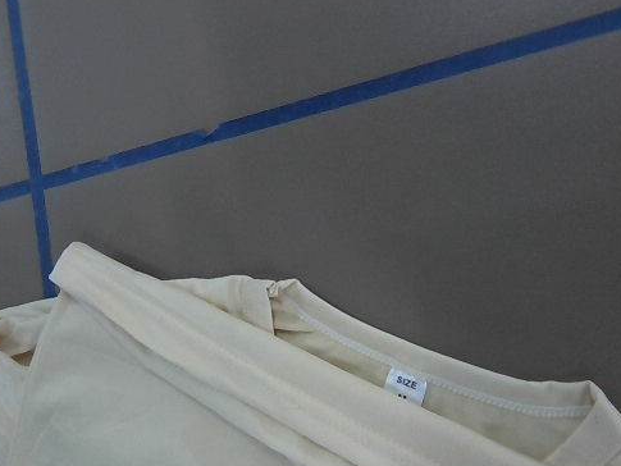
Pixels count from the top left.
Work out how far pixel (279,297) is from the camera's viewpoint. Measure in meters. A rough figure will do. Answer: Roughly 0.32 m.
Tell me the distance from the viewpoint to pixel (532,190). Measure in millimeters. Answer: Roughly 288 mm.
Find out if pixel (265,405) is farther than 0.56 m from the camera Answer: No.
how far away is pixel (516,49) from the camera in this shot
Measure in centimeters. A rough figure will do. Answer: Roughly 29 cm.
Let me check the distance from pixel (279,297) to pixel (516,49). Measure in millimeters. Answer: Roughly 177 mm.
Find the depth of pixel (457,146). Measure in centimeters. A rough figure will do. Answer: Roughly 30 cm.
